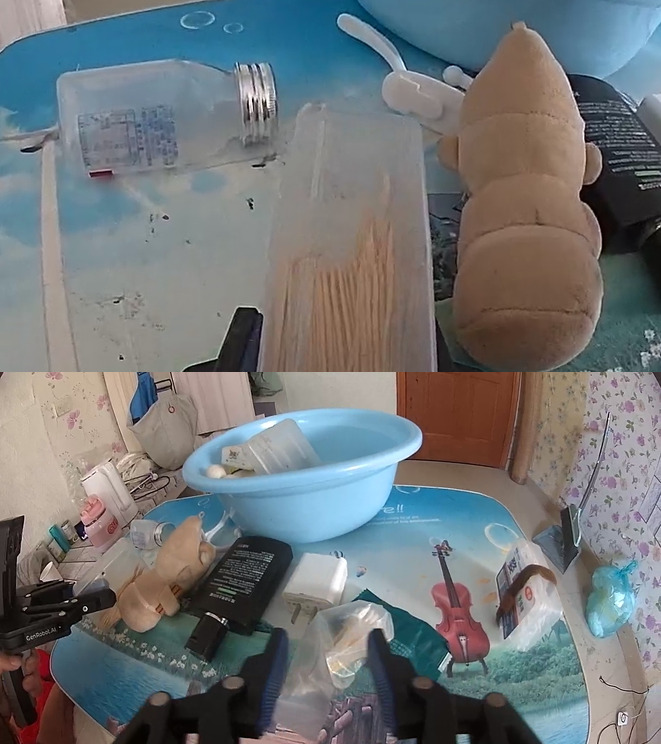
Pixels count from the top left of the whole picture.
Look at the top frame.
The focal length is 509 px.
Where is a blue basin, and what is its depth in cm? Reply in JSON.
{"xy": [460, 3], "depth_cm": 20.6}
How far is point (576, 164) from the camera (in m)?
0.14
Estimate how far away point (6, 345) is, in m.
0.13
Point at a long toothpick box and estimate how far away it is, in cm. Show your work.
Position in the image: (346, 291)
Edges: (264, 296), (433, 309)
Apparent size = sqrt((433 - 264)^2 + (309 - 296)^2) = 169 px
True size: about 3.2 cm
Distance from the camera = focal length * true size / apparent size = 509 * 3.2 / 169 = 9.6 cm
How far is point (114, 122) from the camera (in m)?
0.17
